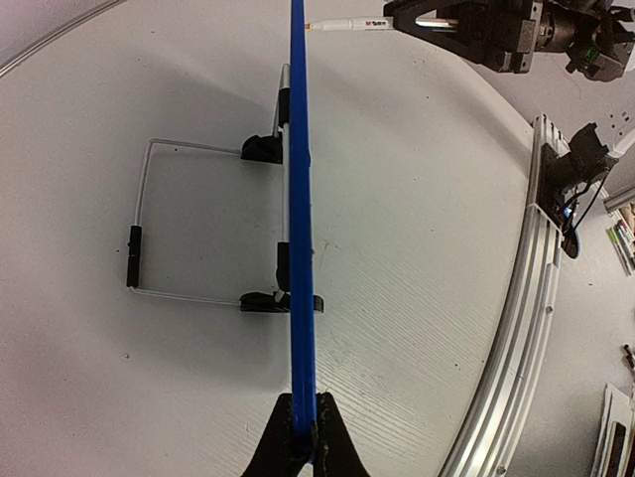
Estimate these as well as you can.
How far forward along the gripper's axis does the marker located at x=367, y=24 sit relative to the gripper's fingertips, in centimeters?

Estimated 17.6 cm.

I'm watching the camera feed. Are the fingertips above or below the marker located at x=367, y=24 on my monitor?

The fingertips appear below the marker located at x=367, y=24 in the shot.

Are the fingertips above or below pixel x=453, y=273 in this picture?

In the picture, the fingertips are below pixel x=453, y=273.

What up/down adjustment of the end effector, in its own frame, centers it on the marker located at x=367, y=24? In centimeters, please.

For the arm to point straight at the marker located at x=367, y=24, its up/down shift in the gripper frame is 12.9 cm up.

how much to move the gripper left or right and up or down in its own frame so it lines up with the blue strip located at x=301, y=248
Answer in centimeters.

Shift 0.3 cm to the left and 4.4 cm up.

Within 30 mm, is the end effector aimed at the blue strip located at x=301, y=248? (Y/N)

N

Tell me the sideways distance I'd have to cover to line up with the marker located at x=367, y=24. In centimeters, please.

Roughly 3.9 cm to the right.

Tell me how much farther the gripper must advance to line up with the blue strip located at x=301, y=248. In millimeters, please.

About 17 mm.

